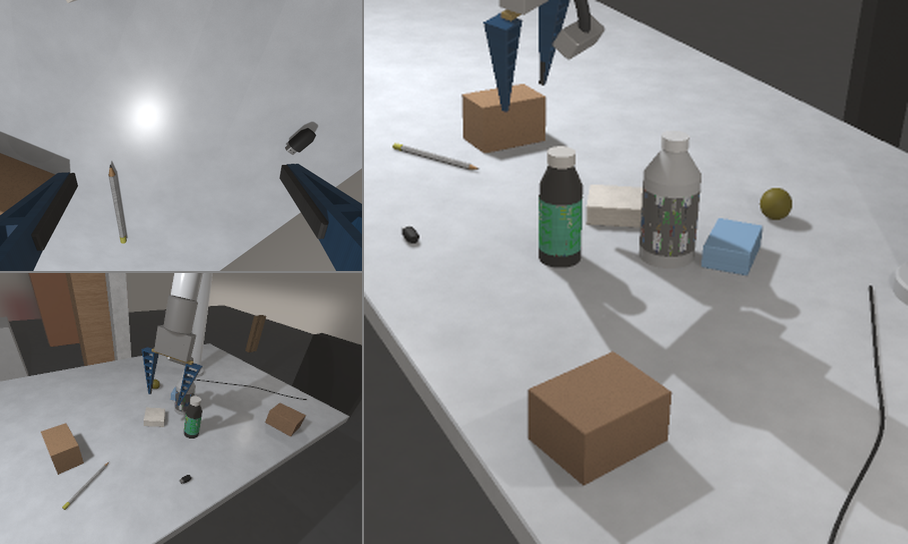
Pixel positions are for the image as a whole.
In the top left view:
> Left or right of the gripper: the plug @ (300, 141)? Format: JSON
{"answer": "right"}
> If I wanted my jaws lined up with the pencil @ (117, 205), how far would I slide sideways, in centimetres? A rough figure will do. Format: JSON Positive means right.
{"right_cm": -7}
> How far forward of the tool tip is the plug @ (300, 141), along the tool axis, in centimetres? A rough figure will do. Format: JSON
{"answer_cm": 14}
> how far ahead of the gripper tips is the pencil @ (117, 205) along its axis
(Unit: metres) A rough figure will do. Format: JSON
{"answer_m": 0.18}
